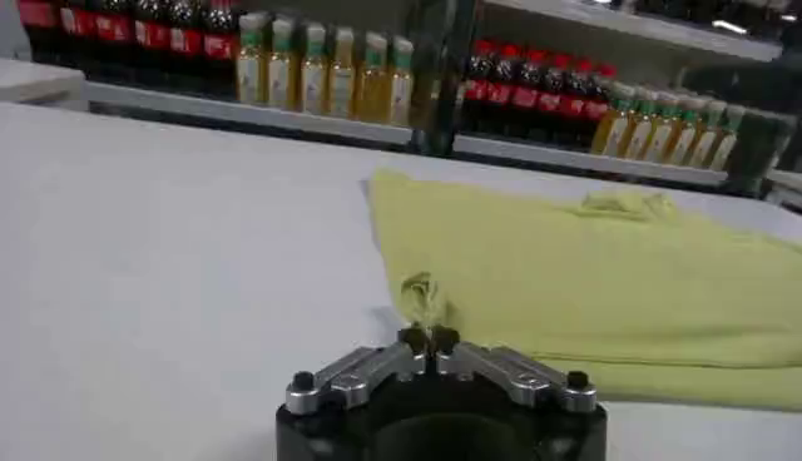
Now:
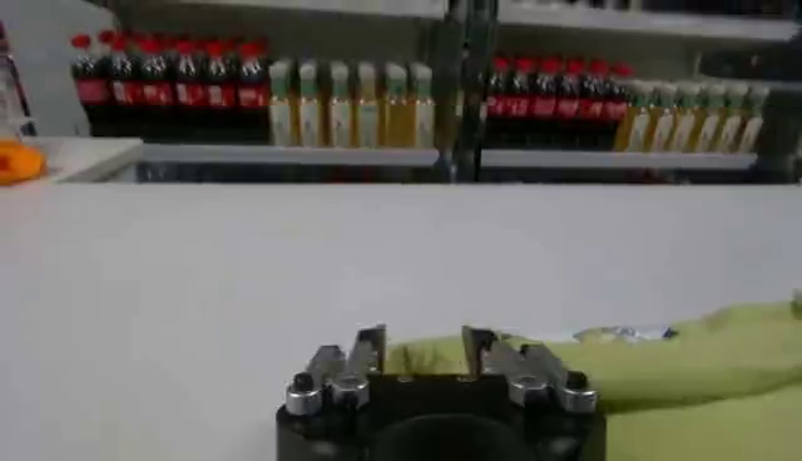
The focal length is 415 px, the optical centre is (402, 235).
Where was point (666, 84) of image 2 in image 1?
[647, 91]
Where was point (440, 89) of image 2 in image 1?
[420, 65]
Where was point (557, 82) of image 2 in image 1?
[540, 74]
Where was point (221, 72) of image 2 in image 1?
[186, 14]
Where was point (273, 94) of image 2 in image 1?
[242, 46]
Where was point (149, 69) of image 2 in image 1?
[105, 1]
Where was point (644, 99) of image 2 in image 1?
[625, 103]
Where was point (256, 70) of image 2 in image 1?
[225, 18]
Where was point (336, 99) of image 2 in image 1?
[309, 61]
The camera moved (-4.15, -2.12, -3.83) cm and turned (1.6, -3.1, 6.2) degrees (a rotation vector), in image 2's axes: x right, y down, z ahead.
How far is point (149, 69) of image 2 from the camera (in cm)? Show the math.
Match in image 1: (105, 1)
Lens distortion: small
Without the rotation = (105, 1) rotated by (-1.6, 3.1, -6.2) degrees = (120, 55)
Parallax in x = 120 − 149 = -29 px
Pixels from centre = 120 − 402 = -282 px
Depth = (focal length × move right − pixels from centre × move ahead) ÷ parallax = (415 × (-4.15) − (-282) × (-3.83)) ÷ (-29) = (-1722.25 − 1080.06) ÷ (-29) = -2802.31 ÷ (-29) = 96.6 cm
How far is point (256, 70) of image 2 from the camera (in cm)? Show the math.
Match in image 1: (225, 18)
Lens distortion: small
Without the rotation = (225, 18) rotated by (-1.6, 3.1, -6.2) degrees = (232, 56)
Parallax in x = 232 − 256 = -24 px
Pixels from centre = 232 − 402 = -170 px
Depth = (focal length × move right − pixels from centre × move ahead) ÷ parallax = (415 × (-4.15) − (-170) × (-3.83)) ÷ (-24) = (-1722.25 − 651.1) ÷ (-24) = -2373.35 ÷ (-24) = 98.9 cm
